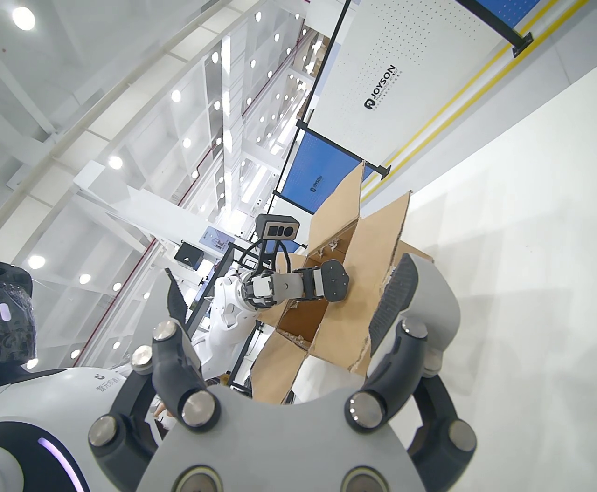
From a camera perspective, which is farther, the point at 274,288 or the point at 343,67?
the point at 343,67

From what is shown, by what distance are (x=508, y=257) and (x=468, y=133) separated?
1729mm

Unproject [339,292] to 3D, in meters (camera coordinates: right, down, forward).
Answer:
(0.066, 0.067, 0.318)

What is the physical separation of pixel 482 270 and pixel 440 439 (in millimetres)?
330

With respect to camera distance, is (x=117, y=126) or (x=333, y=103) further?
(x=117, y=126)

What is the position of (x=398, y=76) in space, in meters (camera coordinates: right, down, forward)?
(0.881, -1.403, 1.770)

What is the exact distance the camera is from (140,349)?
7.8cm

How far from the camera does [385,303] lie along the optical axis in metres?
0.094

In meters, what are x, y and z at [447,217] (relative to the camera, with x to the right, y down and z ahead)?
(0.300, -0.055, 0.425)

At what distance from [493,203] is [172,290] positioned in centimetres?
44.7

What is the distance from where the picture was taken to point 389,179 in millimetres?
2506

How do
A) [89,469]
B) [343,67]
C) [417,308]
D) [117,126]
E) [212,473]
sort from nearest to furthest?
1. [212,473]
2. [417,308]
3. [89,469]
4. [343,67]
5. [117,126]

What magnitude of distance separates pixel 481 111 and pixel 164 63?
4997 mm

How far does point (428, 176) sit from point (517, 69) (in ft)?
2.743

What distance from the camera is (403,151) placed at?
2.385 meters

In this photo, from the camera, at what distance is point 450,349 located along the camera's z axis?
303mm

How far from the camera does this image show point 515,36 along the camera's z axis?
1247mm

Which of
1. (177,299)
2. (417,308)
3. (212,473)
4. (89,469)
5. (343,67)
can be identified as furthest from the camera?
(343,67)

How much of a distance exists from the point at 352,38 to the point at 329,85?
42.1 cm

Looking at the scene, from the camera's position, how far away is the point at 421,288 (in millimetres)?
77

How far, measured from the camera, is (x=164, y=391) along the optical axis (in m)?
0.064

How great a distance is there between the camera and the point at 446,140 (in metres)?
1.716

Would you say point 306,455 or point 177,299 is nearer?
point 306,455
